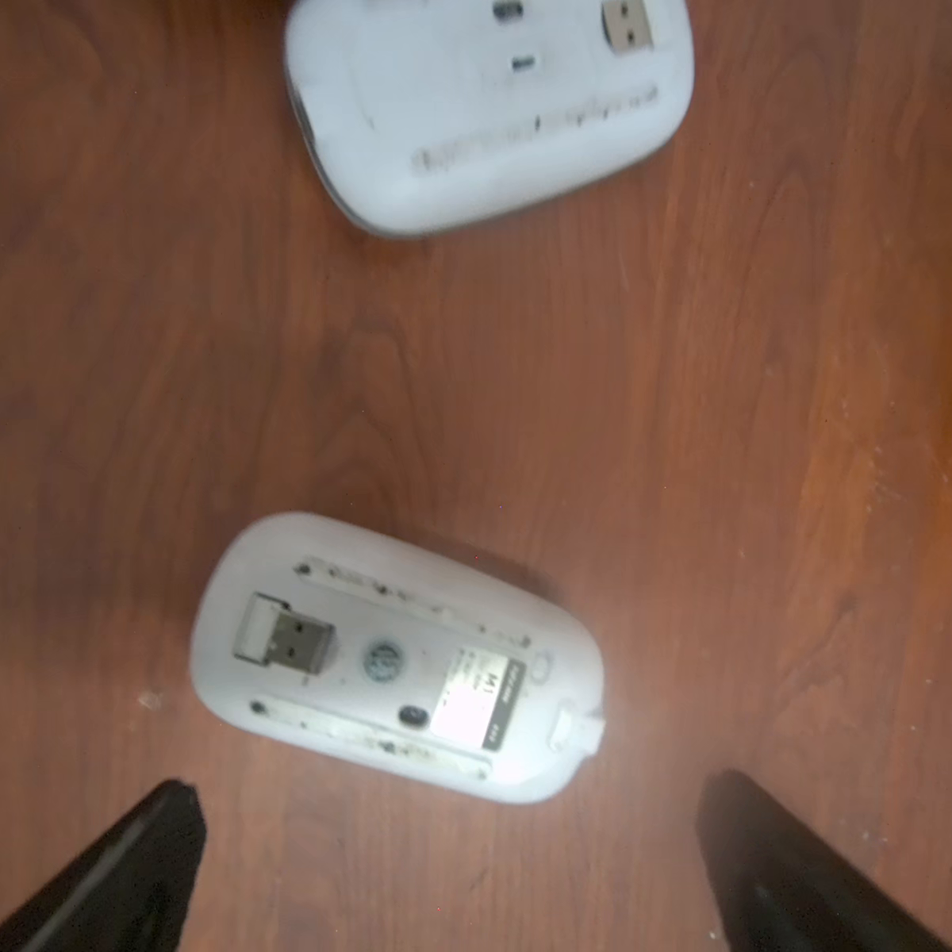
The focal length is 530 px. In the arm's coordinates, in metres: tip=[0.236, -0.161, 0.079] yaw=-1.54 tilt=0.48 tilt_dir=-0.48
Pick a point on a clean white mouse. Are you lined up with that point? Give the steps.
Clean white mouse: pixel (366, 652)
Spot straight below the gripper: (418, 688)
Error right in the picture: about -0.013 m
Error up in the picture: about 0.009 m
Picture right, in the arm's axes = (cos(yaw), sin(yaw)) = (cos(-1.54), sin(-1.54)) = (0.031, -1.000)
Picture up, in the arm's axes = (-sin(yaw), cos(yaw)) = (1.000, 0.031)
Move = error right * picture right + error up * picture up = -0.013 * (0.031, -1.000) + 0.009 * (1.000, 0.031) = (0.009, 0.013) m
Target = tip + move = (0.236, -0.161) + (0.009, 0.013) = (0.245, -0.148) m
Length of the move = sqrt(0.009^2 + 0.013^2) = 0.016 m
Lined up (within 0.02 m)? 0.016 < 0.02, so yes
